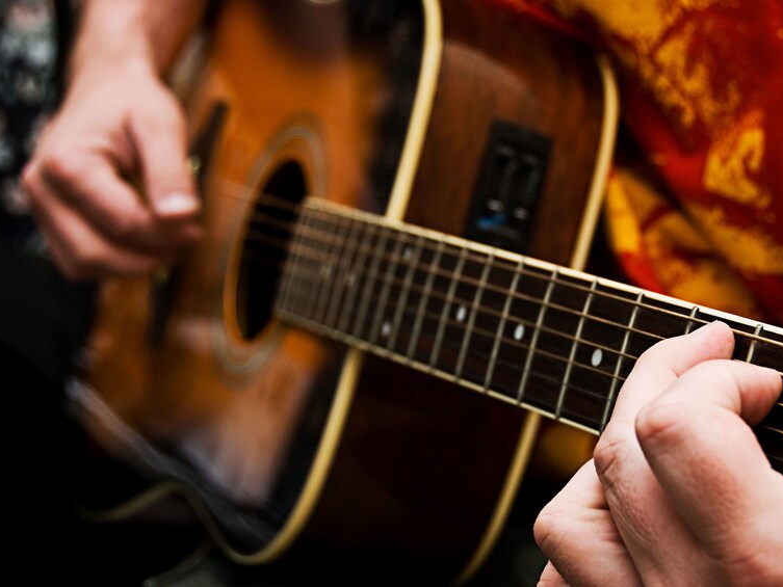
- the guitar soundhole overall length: 9.7 centimeters
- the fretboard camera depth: 41.6 centimeters
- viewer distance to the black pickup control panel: 54.3 centimeters
